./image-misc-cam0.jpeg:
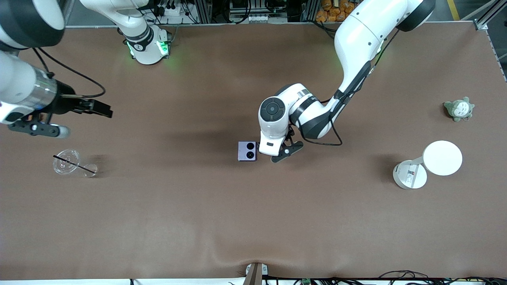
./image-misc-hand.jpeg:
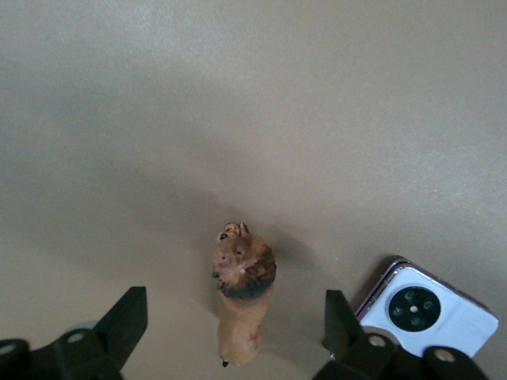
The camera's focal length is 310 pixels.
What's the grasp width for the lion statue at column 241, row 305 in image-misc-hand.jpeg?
approx. 27 mm
